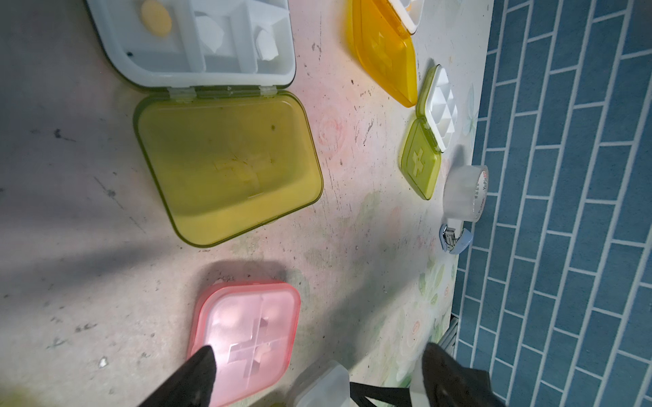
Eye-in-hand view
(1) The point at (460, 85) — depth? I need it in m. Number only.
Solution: 0.375
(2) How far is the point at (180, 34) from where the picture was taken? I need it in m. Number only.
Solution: 0.110
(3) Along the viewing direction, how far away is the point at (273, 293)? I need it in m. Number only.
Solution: 0.157
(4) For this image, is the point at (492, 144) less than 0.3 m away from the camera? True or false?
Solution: false
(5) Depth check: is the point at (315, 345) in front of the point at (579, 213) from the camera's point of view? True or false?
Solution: true
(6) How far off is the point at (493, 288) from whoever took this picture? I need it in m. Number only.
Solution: 0.549
